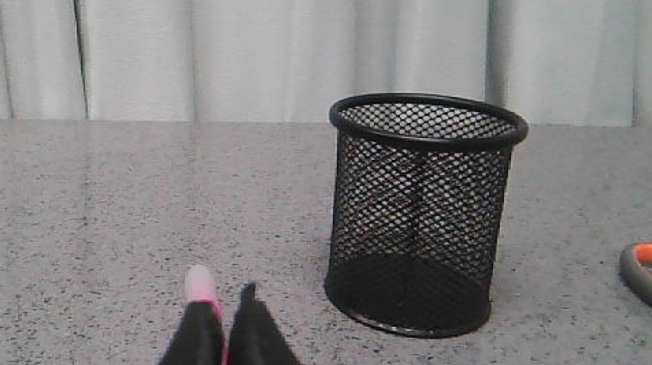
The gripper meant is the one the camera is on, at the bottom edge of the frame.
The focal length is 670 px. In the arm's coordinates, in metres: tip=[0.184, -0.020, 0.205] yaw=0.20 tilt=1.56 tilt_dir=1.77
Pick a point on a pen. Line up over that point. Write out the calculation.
Pen: pixel (196, 285)
Where the gripper would land: below the image
Error right in the image ≈ -0.008 m
Error up in the image ≈ 0.192 m
Image right, in the arm's axes = (cos(yaw), sin(yaw)) = (cos(0.20), sin(0.20)) = (0.980, 0.199)
Image up, in the arm's axes = (-sin(yaw), cos(yaw)) = (-0.199, 0.980)
Move = error right × image right + error up × image up = -0.008 × (0.980, 0.199) + 0.192 × (-0.199, 0.980) = (-0.046, 0.187) m
Goal = tip + move = (0.184, -0.020) + (-0.046, 0.187) = (0.138, 0.167) m
Distance to move = √((-0.046)² + 0.187²) = 0.193 m
Lined up to begin with (within 0.02 m)? 0.193 ≥ 0.02, so no
